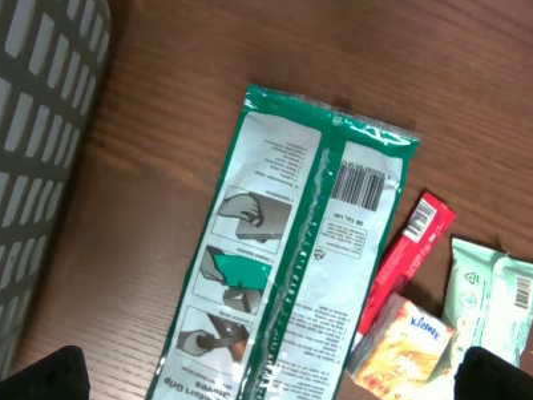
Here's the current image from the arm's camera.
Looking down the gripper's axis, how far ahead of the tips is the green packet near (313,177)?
23.6 cm.
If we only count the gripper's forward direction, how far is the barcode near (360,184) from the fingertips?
23.5 cm.
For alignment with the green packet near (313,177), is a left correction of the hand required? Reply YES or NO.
NO.
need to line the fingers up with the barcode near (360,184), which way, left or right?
Right.
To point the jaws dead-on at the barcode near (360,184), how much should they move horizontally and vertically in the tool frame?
Right by 6.9 cm and down by 5.0 cm.
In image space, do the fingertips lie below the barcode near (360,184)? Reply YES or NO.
YES.
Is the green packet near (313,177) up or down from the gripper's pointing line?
Down.
